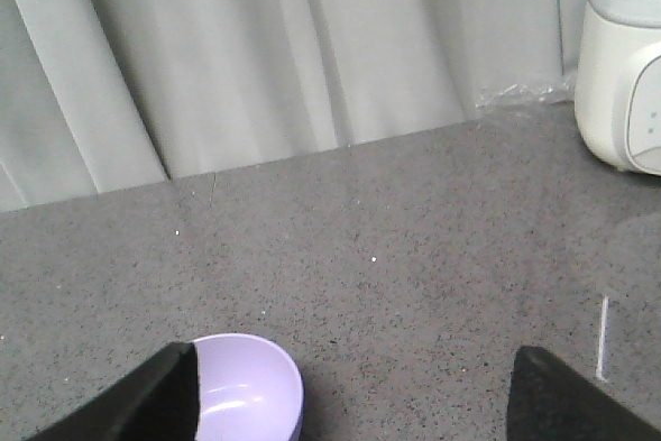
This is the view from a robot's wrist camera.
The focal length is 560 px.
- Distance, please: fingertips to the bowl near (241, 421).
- The distance from the fingertips to the bowl near (241, 421) is 31 cm.
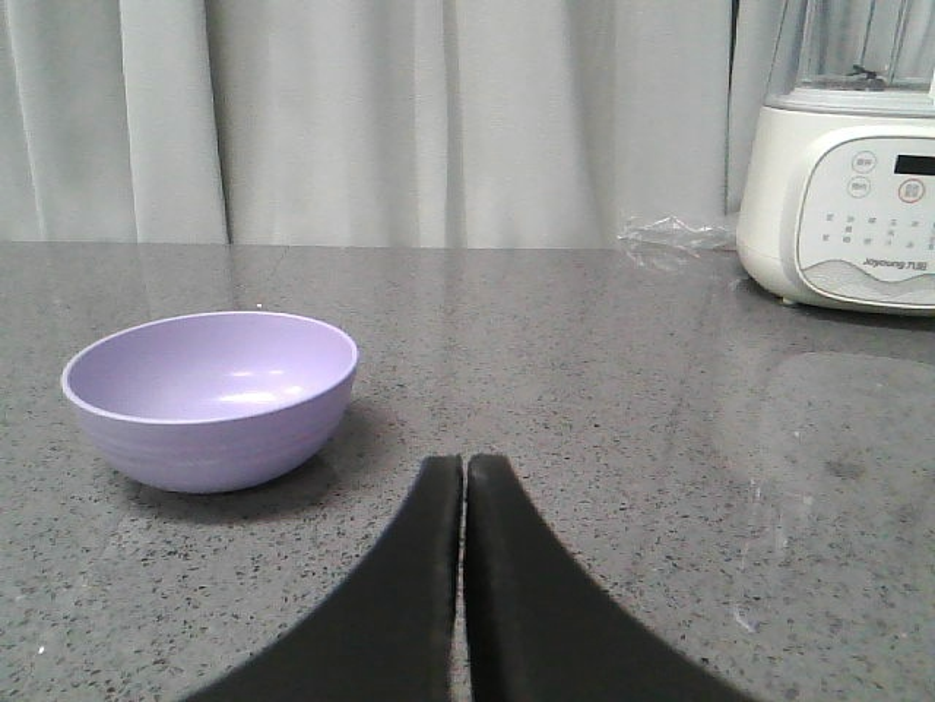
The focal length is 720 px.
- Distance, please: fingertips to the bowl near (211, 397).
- The distance from the fingertips to the bowl near (211, 397) is 31 cm.
